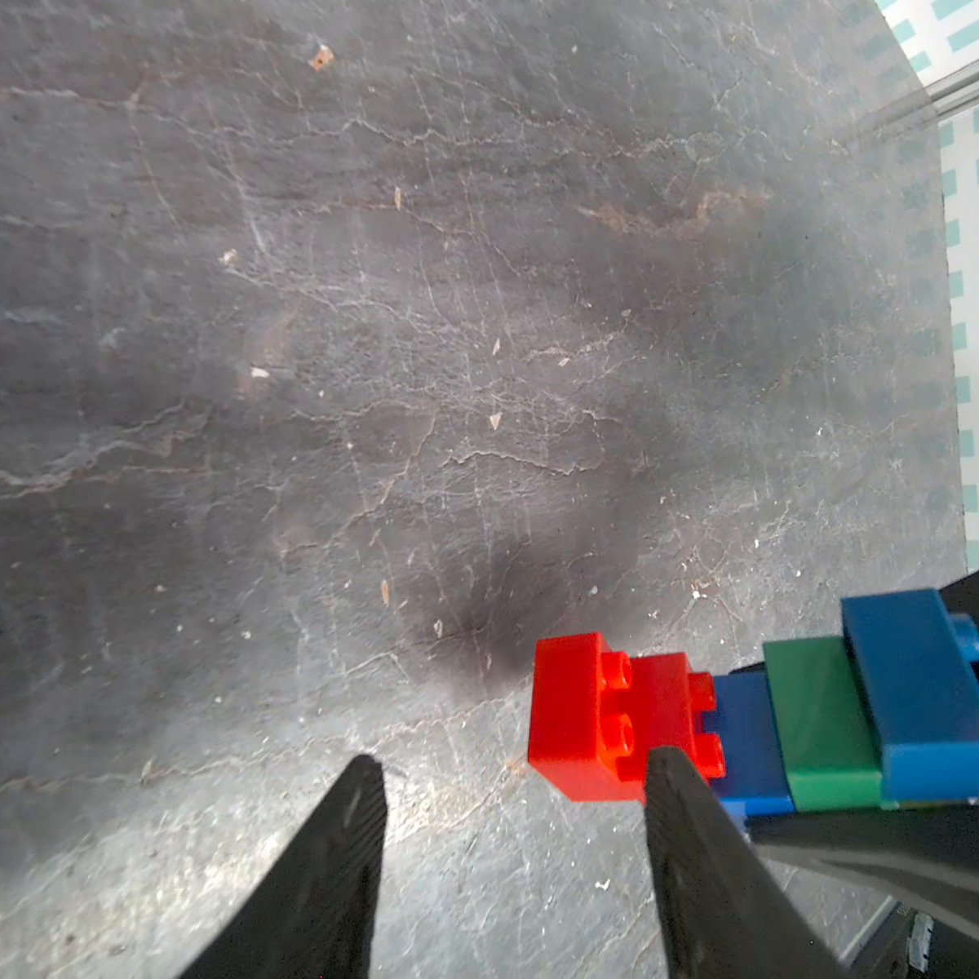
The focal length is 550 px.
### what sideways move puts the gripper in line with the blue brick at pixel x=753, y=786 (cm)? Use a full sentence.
Relative to the jaws, the side-to-side position of the blue brick at pixel x=753, y=786 is 6.2 centimeters to the right.

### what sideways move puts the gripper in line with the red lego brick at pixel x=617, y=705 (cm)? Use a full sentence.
Relative to the jaws, the side-to-side position of the red lego brick at pixel x=617, y=705 is 2.9 centimeters to the right.

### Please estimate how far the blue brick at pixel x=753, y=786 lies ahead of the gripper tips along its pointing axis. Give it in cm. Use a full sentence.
For the fingertips to be even with the blue brick at pixel x=753, y=786, the arm must advance 2.9 centimeters.

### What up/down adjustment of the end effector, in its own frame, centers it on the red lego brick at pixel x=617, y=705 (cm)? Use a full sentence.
For the arm to point straight at the red lego brick at pixel x=617, y=705, its up/down shift in the gripper's own frame is 2.9 centimeters down.

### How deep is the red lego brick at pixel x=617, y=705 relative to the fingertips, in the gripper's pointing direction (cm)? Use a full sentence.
Along the tool axis, the red lego brick at pixel x=617, y=705 sits beyond the tool tip by 4.2 centimeters.

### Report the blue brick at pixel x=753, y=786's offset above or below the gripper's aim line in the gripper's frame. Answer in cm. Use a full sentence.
The gripper's vertical error to the blue brick at pixel x=753, y=786, expressed in its own frame, is 4.1 centimeters down.

